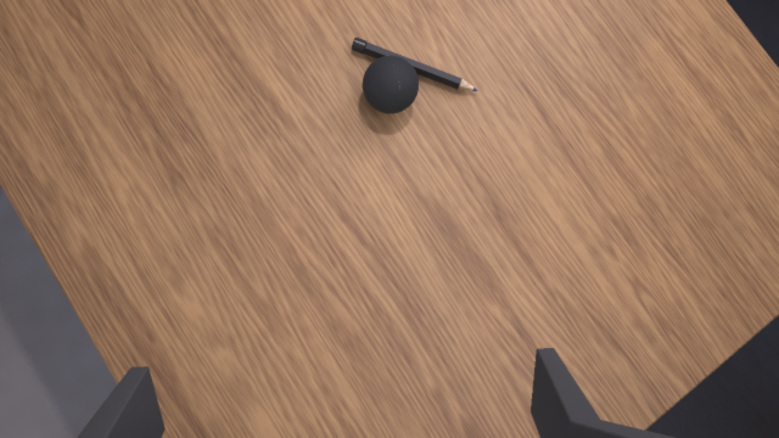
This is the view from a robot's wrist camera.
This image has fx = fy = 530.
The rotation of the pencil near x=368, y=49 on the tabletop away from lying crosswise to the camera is 19°.
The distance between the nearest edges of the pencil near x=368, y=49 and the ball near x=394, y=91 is 0.008 m.
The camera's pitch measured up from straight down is 14°.
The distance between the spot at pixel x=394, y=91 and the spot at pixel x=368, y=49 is 0.059 m.
